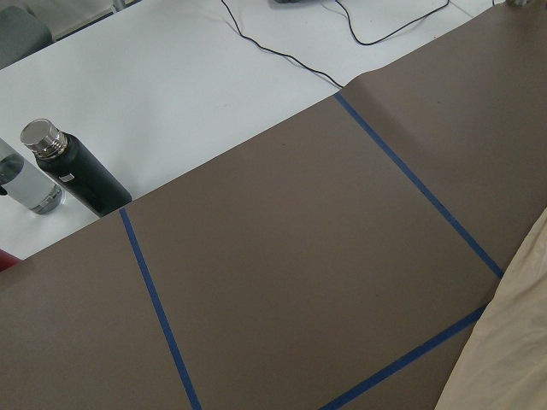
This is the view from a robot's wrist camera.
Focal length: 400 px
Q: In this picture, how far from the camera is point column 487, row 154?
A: 57.1 cm
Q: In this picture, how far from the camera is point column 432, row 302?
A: 48.6 cm
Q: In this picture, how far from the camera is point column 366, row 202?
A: 56.6 cm
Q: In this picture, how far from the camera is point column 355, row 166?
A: 59.7 cm
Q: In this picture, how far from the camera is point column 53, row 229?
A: 74.6 cm
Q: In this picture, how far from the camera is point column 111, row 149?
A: 83.0 cm
